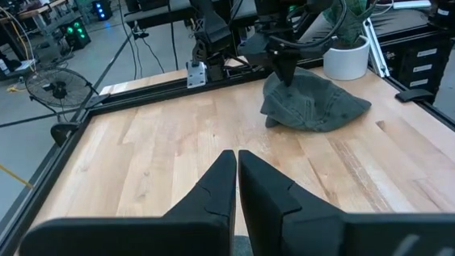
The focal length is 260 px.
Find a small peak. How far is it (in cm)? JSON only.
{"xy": [315, 106], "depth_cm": 50.2}
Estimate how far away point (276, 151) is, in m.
0.467
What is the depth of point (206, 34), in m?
0.623
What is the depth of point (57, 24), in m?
4.877
